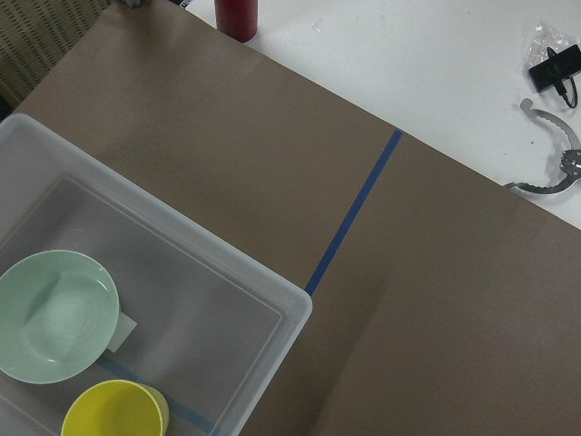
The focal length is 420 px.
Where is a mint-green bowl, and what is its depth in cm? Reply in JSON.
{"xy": [59, 299], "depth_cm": 42.6}
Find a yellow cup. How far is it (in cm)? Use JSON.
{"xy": [115, 408], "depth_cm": 39.6}
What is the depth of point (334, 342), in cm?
43.7
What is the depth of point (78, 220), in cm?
45.1
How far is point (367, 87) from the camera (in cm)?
65.6
